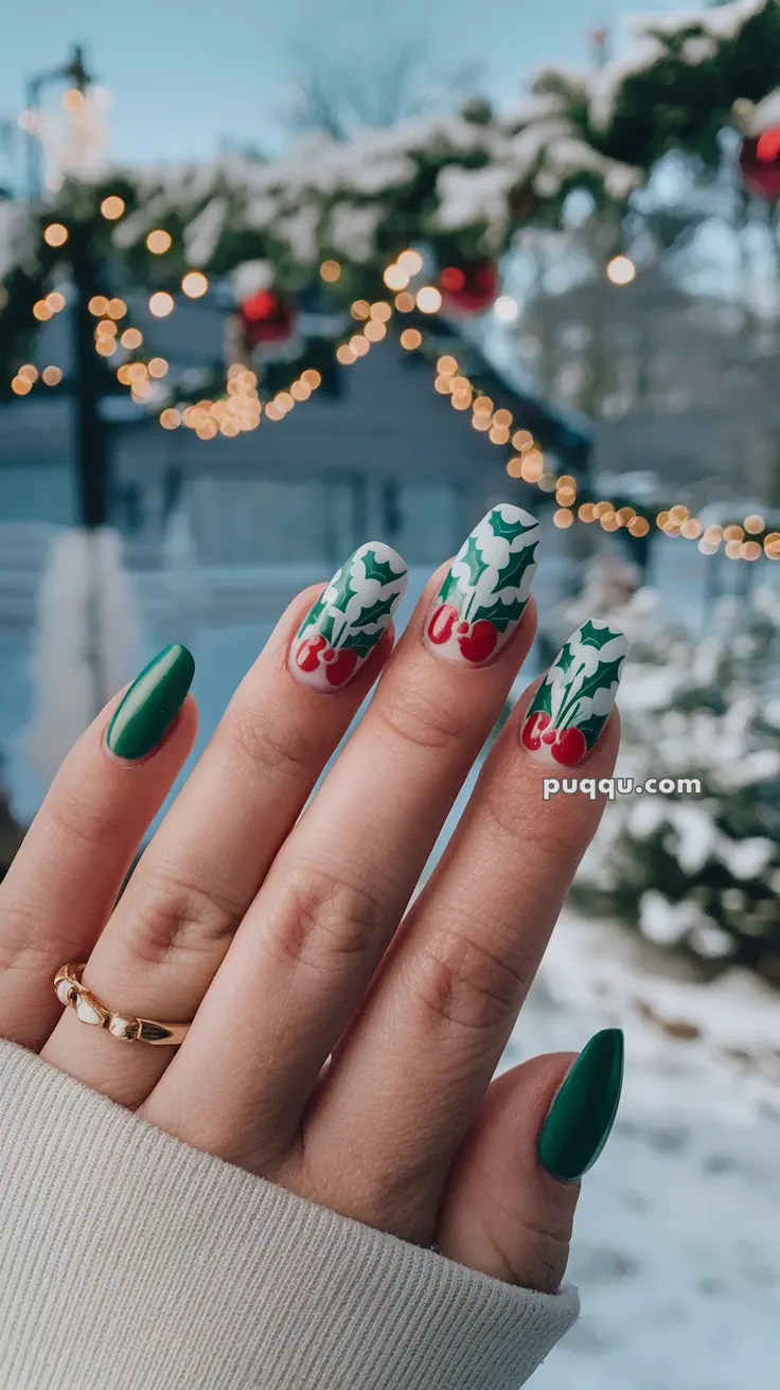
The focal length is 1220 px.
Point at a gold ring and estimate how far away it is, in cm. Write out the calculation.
Location: (108, 1018)
Endpoints: (54, 983), (175, 1046)
Span in the image = sqrt((175 - 54)**2 + (1046 - 983)**2) = 136 px
Physical span ~ 1.8 cm
Depth = focal length * physical span / span in the image = 1220 * 1.8 / 136 = 16.1 cm
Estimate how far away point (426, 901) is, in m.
0.168
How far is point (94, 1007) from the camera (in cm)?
16.2
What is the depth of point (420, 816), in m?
0.159
